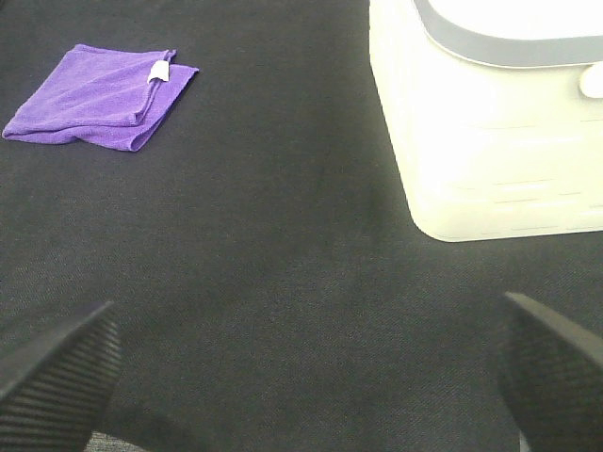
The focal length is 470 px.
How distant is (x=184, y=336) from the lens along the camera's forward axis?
367 mm

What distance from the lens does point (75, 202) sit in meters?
0.461

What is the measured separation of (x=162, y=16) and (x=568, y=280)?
0.606m

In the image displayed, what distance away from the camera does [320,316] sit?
1.213 ft

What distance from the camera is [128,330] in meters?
0.372

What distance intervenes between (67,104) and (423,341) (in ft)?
1.534

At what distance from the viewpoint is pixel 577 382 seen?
0.084 metres

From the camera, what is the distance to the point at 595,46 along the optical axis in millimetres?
229

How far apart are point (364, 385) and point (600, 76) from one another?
23.9 cm

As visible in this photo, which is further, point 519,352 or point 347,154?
point 347,154

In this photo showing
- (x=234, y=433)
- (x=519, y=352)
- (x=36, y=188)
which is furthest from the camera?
(x=36, y=188)

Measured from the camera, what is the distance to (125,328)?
0.374 meters

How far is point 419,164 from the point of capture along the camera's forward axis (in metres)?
0.348

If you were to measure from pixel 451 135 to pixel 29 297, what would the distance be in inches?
14.02

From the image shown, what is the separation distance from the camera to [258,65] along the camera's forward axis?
0.585 meters

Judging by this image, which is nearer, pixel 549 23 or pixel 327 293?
pixel 549 23

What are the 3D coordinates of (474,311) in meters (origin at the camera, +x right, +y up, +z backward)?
(0.131, -0.077, -0.361)

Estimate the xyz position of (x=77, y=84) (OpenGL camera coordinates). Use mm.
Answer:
(-272, 152, -577)

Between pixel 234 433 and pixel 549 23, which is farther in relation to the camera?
pixel 234 433

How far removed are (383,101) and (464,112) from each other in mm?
184

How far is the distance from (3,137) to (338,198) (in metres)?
0.382

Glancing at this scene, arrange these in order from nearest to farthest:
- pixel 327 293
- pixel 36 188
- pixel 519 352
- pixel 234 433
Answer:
1. pixel 519 352
2. pixel 234 433
3. pixel 327 293
4. pixel 36 188

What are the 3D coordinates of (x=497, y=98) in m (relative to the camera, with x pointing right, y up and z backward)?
(0.110, 0.063, -0.269)
